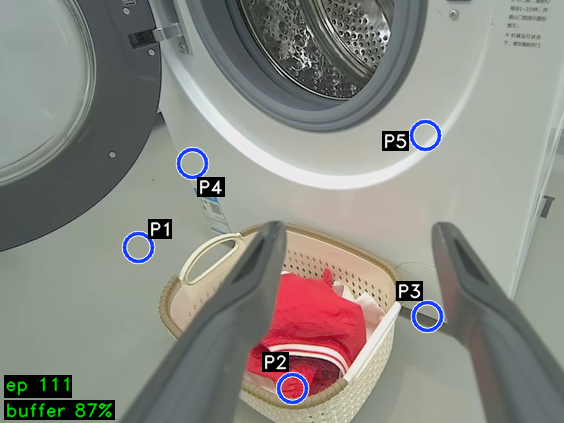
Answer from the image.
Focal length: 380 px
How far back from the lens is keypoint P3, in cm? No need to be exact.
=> 58 cm
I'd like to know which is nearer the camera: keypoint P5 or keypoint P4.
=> keypoint P5
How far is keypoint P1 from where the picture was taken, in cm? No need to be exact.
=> 90 cm
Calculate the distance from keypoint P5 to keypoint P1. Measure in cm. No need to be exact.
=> 71 cm
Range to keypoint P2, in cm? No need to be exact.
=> 46 cm
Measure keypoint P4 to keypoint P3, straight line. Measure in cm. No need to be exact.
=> 48 cm
